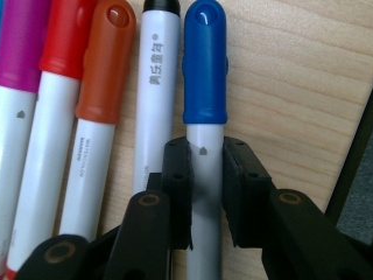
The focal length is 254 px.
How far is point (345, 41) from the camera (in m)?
0.105
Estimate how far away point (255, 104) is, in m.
0.109
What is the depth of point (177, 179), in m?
0.067
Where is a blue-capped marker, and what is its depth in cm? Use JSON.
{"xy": [204, 64], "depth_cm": 7.8}
